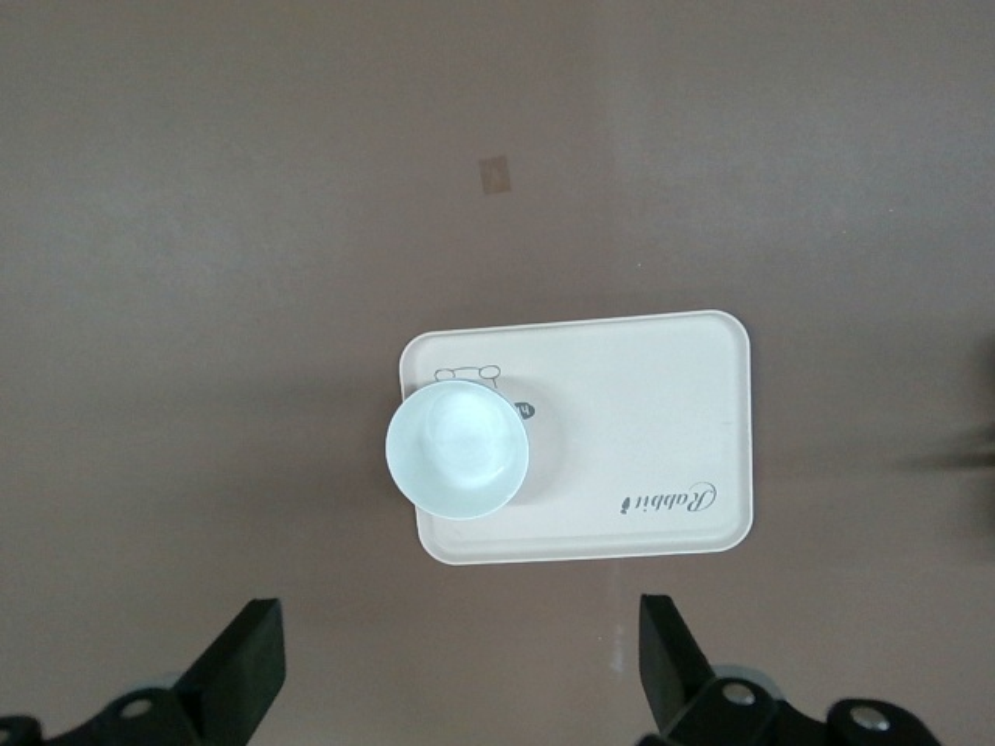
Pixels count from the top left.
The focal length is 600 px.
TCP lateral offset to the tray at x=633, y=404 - 5.0 inches to the right
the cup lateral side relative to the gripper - left
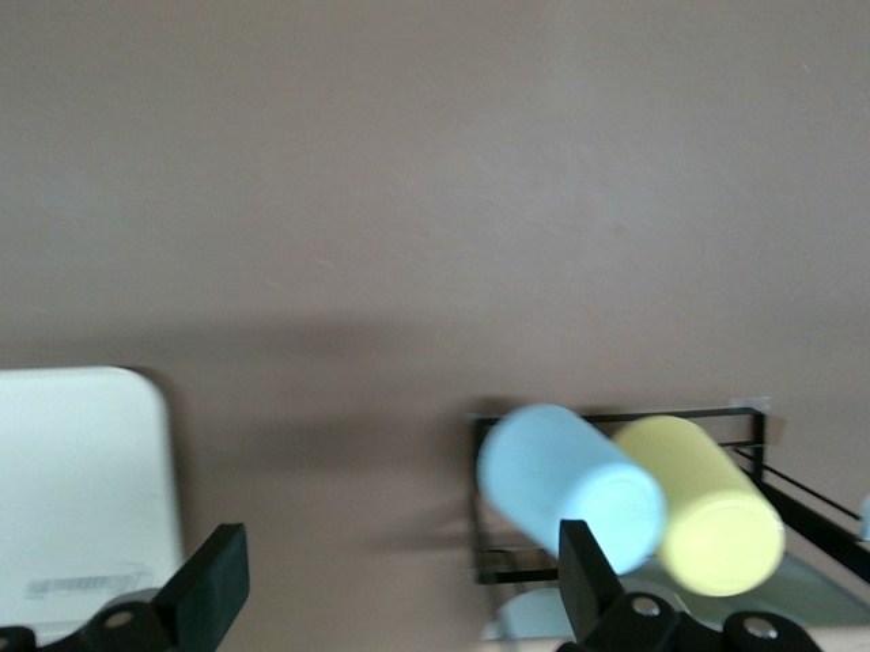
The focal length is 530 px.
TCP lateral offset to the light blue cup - 2.7 inches to the right
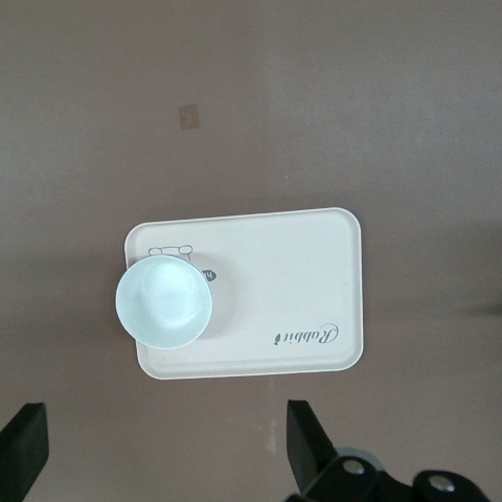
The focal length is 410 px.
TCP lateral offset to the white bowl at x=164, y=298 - 1.2 inches to the left
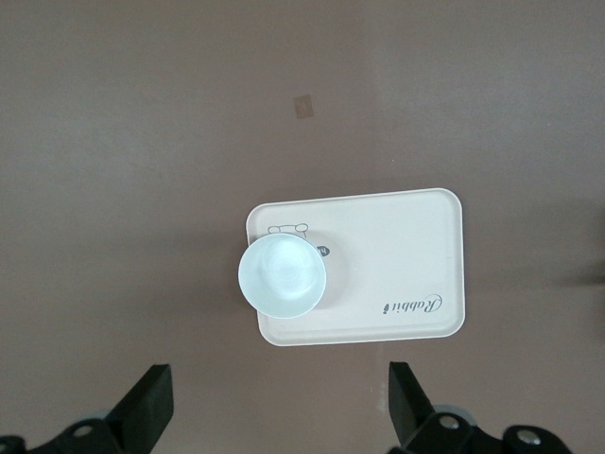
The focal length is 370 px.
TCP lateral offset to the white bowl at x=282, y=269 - 1.0 inches to the left
